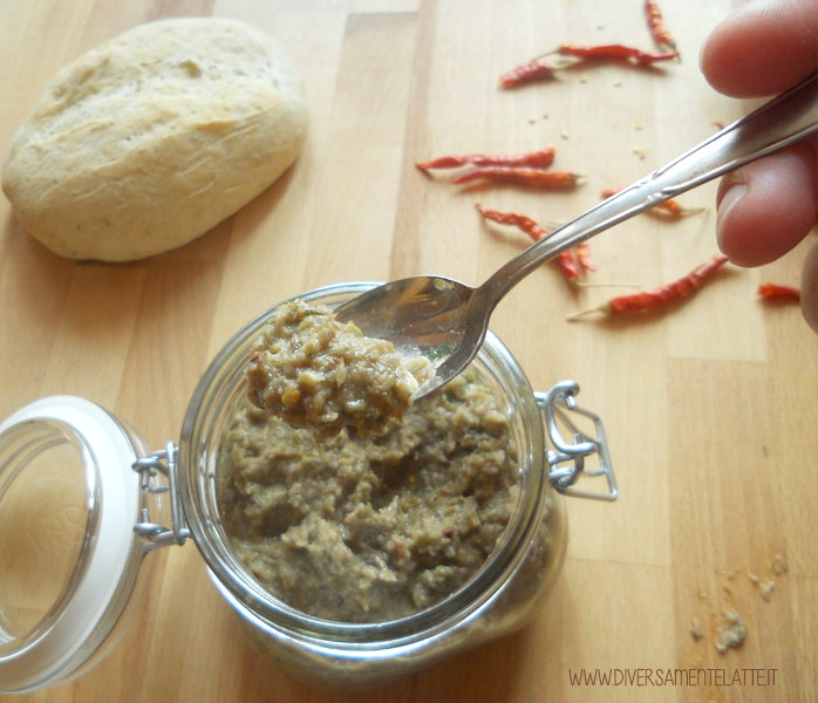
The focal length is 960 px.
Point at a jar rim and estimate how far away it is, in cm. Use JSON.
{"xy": [252, 591], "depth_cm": 23.6}
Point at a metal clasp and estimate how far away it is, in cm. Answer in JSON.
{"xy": [575, 448], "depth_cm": 24.8}
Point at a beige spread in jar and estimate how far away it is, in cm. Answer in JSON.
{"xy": [372, 503], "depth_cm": 26.0}
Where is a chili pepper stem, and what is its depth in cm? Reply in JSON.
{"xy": [605, 285], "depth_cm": 34.0}
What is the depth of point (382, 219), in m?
0.354
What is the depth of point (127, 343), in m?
0.340
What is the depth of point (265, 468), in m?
0.259
